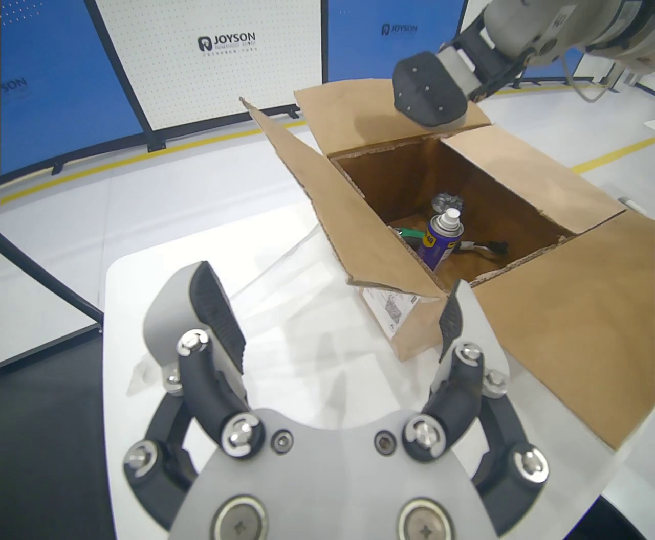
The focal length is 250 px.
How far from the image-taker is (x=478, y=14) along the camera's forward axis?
2180 mm

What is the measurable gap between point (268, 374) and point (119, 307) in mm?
255

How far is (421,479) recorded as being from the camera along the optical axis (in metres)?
0.05

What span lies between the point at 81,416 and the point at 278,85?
244.5 cm

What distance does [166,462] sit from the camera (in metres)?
0.06

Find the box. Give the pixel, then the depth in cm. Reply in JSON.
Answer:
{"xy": [389, 174], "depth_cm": 38.1}

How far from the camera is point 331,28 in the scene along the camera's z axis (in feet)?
6.14

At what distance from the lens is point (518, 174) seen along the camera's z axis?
30.4cm

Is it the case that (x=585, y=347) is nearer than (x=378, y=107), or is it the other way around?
(x=585, y=347)

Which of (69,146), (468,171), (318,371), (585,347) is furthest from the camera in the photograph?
(69,146)

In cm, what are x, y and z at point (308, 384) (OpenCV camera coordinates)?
(-3.0, 14.3, 30.3)

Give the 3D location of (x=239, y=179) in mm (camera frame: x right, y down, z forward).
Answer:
(-642, -622, 1658)

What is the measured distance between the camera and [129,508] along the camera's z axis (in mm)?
218

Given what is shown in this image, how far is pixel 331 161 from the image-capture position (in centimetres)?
30.9

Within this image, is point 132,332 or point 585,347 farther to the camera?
point 132,332

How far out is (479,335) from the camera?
9.1cm

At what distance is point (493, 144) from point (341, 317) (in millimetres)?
338

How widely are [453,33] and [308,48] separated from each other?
153.6 centimetres
